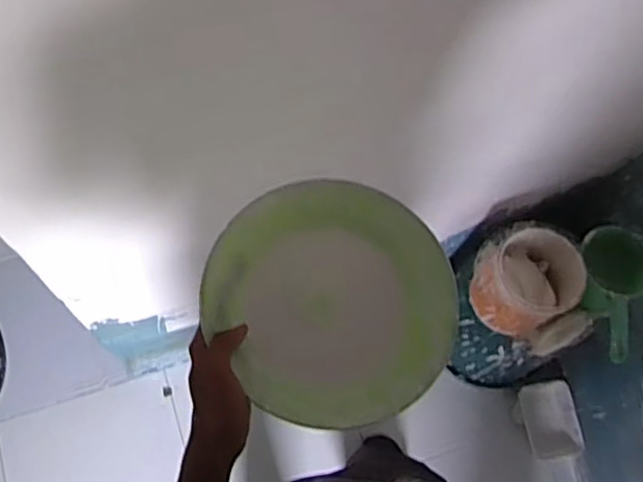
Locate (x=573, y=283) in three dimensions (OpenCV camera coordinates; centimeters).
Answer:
(46.4, 8.0, 118.4)

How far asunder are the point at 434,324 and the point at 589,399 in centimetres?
114.4

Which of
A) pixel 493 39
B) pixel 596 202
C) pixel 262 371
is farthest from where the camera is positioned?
pixel 596 202

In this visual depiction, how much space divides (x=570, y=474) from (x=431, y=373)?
1253mm

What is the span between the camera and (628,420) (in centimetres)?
137.7

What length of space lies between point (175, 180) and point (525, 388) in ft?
3.852

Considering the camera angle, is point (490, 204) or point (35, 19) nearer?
point (35, 19)

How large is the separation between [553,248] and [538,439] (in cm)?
64.5

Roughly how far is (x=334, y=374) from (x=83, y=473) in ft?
3.885

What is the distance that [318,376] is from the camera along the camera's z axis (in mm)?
542

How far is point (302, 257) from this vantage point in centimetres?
56.5

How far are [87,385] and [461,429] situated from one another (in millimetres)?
928

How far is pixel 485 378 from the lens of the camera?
1.526m

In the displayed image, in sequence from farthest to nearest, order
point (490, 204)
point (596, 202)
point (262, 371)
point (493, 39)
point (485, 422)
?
point (485, 422) → point (596, 202) → point (490, 204) → point (493, 39) → point (262, 371)

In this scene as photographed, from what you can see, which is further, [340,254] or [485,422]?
[485,422]

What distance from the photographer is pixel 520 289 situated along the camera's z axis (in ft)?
3.869

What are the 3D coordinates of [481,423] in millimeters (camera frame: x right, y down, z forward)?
(395, 451, 1570)

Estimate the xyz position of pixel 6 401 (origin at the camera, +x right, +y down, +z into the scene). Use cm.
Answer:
(-77.7, 39.7, 152.5)

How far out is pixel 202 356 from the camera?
52.2 cm

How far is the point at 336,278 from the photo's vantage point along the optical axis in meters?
0.564

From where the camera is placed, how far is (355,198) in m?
0.574

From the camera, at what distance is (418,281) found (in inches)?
22.08
